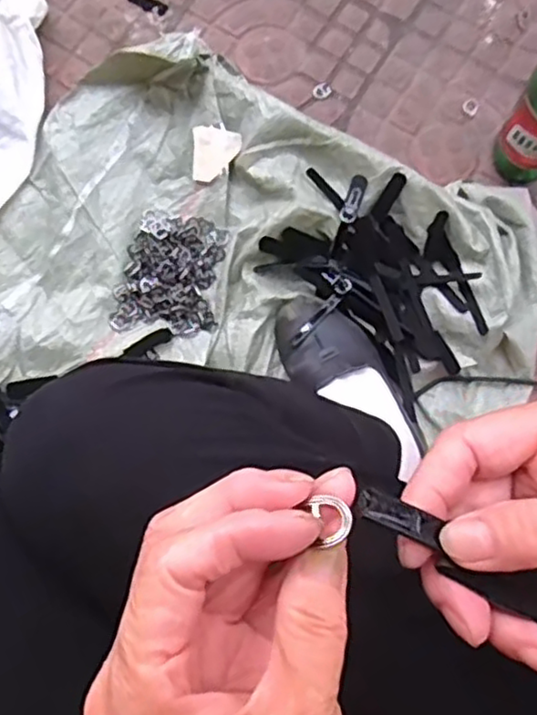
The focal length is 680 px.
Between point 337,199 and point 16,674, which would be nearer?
point 16,674

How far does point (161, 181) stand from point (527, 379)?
0.459m

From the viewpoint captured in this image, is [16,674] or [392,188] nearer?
[16,674]

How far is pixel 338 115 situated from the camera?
78.8 cm

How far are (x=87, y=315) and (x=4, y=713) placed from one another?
51.3cm

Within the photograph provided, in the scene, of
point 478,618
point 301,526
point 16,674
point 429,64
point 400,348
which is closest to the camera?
point 301,526

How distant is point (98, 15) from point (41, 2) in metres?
0.067

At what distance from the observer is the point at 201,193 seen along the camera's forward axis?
2.518 ft

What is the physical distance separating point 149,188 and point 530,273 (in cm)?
43.3

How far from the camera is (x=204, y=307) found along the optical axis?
0.754 m

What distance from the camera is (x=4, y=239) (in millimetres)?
765

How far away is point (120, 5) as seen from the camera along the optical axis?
0.821 meters

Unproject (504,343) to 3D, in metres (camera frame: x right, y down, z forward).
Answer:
(0.247, -0.014, 0.714)

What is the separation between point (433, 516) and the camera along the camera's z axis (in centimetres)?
23.5

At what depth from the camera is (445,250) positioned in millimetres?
730

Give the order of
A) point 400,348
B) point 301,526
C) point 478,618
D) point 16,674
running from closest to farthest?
point 301,526 → point 478,618 → point 16,674 → point 400,348

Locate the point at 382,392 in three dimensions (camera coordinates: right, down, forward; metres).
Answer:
(0.115, 0.035, 0.688)

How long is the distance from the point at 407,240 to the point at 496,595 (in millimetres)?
554

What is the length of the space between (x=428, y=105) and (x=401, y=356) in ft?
1.004

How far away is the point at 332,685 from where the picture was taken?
194 mm

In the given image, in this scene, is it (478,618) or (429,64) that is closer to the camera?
(478,618)

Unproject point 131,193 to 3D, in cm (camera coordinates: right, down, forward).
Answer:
(-15.8, -19.0, 78.0)

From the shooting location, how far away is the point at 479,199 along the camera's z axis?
738 millimetres
